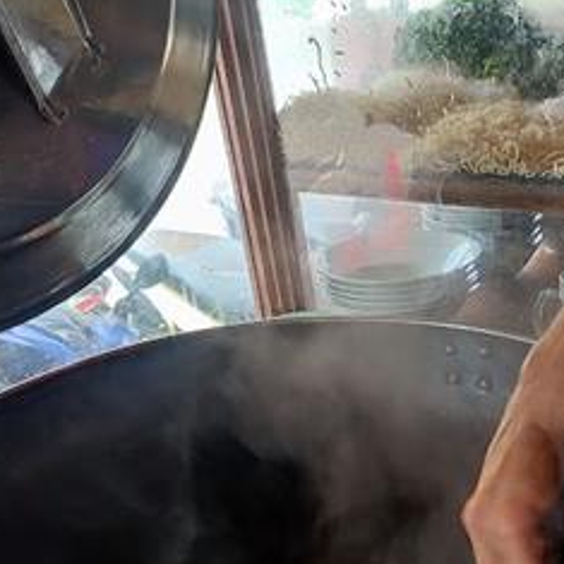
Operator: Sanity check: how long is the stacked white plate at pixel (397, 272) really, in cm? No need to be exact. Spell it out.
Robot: Seventeen centimetres
